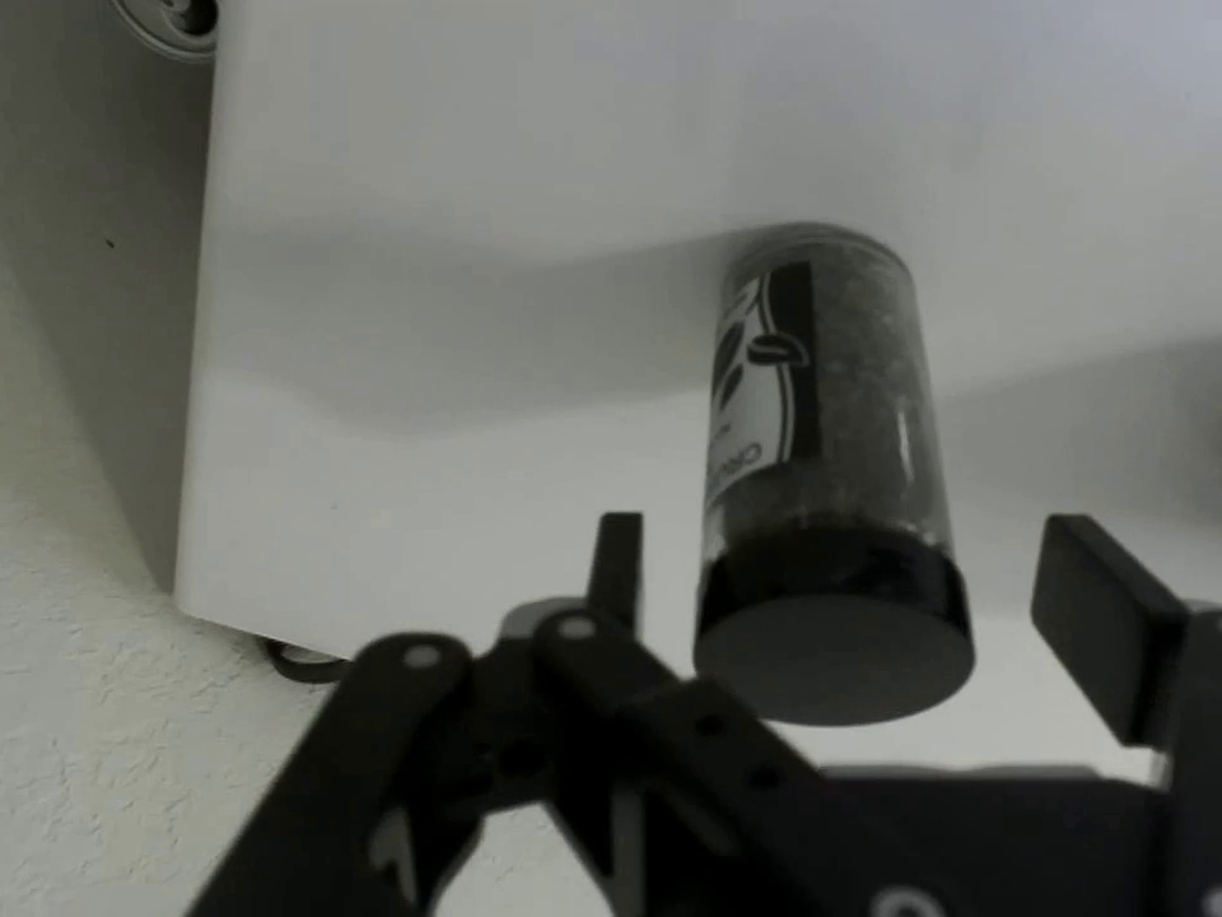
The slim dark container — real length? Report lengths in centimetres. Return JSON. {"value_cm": 9.7}
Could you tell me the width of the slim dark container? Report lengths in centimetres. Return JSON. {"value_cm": 4.1}
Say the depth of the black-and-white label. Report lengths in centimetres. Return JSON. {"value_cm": 16.4}
